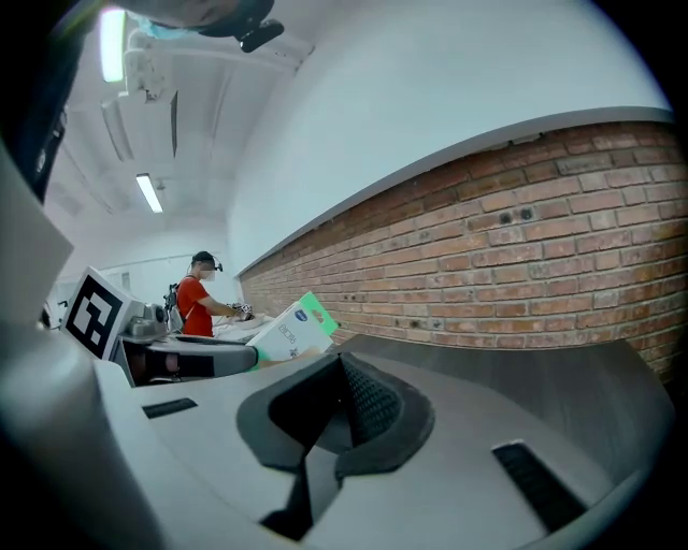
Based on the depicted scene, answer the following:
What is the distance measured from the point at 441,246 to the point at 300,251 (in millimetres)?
992

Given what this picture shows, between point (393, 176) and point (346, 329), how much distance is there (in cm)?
84.9

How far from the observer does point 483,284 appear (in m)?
0.448

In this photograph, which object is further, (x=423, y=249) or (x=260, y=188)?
(x=260, y=188)

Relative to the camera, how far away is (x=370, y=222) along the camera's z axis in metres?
0.748

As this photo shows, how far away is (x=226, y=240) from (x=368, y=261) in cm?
391.5

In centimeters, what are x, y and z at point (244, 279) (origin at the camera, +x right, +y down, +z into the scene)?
(-203.1, 16.1, 307.7)

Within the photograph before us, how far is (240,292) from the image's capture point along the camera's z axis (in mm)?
3430

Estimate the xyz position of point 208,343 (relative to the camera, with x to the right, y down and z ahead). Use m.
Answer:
(-0.167, 0.089, 0.158)

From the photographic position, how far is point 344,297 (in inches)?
37.35

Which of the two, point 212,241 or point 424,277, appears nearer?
point 424,277

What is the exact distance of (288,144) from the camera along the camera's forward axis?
93.5cm

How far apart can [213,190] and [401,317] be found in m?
3.859

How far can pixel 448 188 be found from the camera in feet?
1.570

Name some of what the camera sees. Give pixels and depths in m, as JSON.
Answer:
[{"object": "package", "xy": [294, 330], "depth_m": 0.185}]

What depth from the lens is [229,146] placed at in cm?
168.8

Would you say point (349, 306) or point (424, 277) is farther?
point (349, 306)

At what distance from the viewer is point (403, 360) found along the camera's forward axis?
55.3cm
